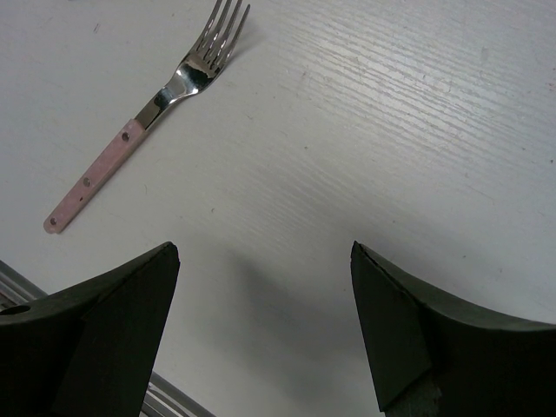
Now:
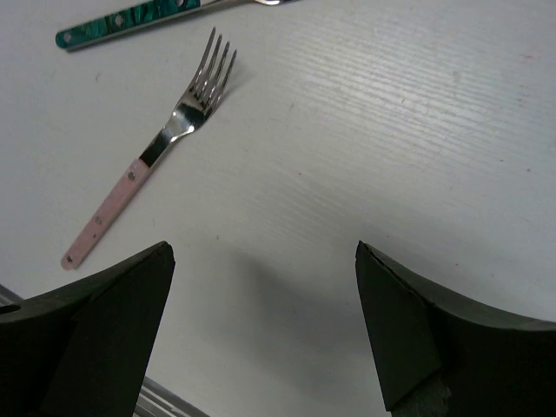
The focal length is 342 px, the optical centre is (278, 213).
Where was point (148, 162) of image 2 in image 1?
[144, 123]
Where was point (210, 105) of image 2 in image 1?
[217, 65]
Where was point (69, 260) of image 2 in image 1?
[53, 223]
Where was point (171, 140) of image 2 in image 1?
[171, 101]
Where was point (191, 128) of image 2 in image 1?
[194, 89]
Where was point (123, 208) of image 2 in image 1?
[114, 172]
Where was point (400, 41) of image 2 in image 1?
[427, 11]
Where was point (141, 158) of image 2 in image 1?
[136, 118]
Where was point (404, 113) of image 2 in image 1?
[424, 90]
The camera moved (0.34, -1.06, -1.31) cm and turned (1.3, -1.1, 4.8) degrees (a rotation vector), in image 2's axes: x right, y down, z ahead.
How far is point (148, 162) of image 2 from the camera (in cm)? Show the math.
Match in image 1: (144, 123)
Lens distortion: small
Without the rotation = (144, 123) rotated by (-1.3, 1.1, -4.8) degrees = (146, 143)
Shift in y = 143 − 162 = -19 px
Pixels from centre = 143 − 213 = -70 px
Depth = (focal length × move down − pixels from centre × move ahead) / shift = (342 × (-1.06) − (-70) × (-1.31)) / (-19) = (-362.52 − 91.7) / (-19) = -454.22 / (-19) = 23.9 cm
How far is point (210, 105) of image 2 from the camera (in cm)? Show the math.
Match in image 1: (217, 65)
Lens distortion: small
Without the rotation = (217, 65) rotated by (-1.3, 1.1, -4.8) degrees = (213, 80)
Shift in y = 80 − 105 = -25 px
Pixels from centre = 80 − 213 = -133 px
Depth = (focal length × move down − pixels from centre × move ahead) / shift = (342 × (-1.06) − (-133) × (-1.31)) / (-25) = (-362.52 − 174.23) / (-25) = -536.75 / (-25) = 21.5 cm
